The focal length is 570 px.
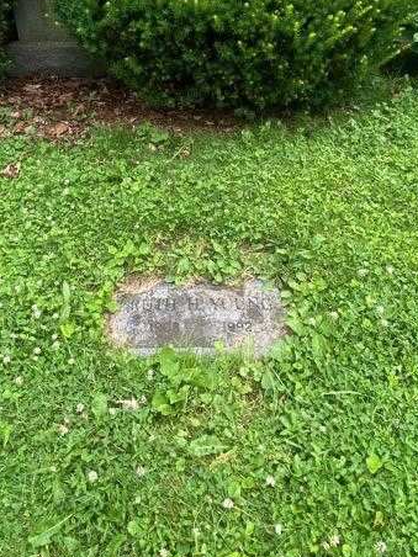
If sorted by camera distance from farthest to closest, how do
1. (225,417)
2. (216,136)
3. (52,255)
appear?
(216,136) → (52,255) → (225,417)

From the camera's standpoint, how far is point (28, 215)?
3.06 metres

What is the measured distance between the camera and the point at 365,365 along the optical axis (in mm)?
2415

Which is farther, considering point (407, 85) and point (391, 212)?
point (407, 85)

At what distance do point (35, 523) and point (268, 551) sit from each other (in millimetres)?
747

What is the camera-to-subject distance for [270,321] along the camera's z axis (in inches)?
102

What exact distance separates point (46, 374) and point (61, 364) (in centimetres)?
7

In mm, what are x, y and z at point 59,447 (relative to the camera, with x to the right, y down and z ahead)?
(-534, 580, 2202)

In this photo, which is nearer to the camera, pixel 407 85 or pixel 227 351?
pixel 227 351

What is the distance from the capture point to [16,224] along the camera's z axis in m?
3.01

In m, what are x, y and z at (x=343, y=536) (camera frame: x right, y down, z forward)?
(0.42, 0.78, 2.01)

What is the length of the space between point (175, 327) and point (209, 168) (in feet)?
3.73

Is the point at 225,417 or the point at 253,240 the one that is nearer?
the point at 225,417

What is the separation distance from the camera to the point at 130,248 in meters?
2.85

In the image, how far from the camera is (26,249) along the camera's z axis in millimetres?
2876

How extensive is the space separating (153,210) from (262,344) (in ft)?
3.20

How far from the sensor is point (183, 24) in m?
3.08

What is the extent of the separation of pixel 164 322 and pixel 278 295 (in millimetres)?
525

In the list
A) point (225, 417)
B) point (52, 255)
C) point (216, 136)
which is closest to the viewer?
point (225, 417)

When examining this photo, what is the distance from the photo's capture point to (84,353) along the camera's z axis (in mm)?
2471

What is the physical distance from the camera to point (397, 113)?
3.71m

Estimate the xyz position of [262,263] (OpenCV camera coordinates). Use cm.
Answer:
(25, -9, 278)

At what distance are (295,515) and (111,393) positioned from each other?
784 mm
